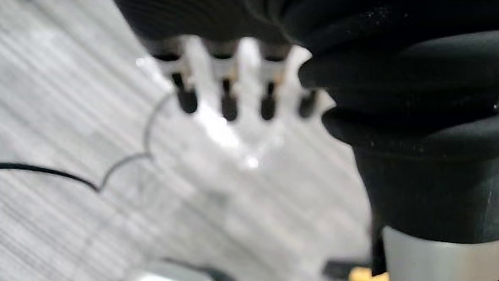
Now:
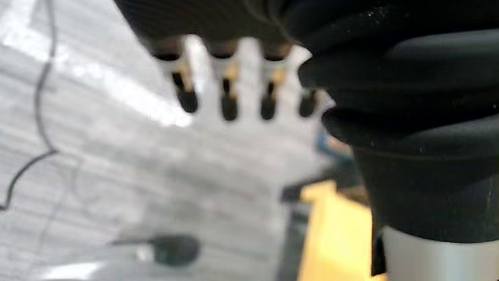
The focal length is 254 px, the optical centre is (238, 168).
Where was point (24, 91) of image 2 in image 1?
[146, 110]
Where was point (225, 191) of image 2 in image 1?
[274, 244]
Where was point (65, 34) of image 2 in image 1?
hidden
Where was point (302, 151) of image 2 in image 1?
[354, 230]
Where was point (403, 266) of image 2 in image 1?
on the gripper
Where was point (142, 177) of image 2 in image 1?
[208, 207]
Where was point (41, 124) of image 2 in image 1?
[148, 138]
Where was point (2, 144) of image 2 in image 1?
[115, 145]
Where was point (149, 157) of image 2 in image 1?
[219, 191]
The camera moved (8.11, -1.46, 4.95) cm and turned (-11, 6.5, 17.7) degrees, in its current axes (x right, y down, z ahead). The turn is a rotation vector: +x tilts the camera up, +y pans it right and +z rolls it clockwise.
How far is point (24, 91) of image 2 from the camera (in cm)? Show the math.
Match in image 1: (146, 110)
Lens distortion: small
With the camera's turn undone = (146, 110) rotated by (11, -6.5, -17.7) degrees = (83, 92)
Shift in x = 83 − 24 = 59 px
Pixels from centre = 83 − 238 = -155 px
Depth = (focal length × move right − pixels from centre × move ahead) ÷ shift = (254 × 8.11 − (-155) × 4.95) ÷ 59 = (2059.94 − (-767.25)) ÷ 59 = 2827.19 ÷ 59 = 47.9 cm
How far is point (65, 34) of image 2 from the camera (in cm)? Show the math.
Match in image 1: hidden, so can't triangulate
Estimated depth ≈ 53.6 cm
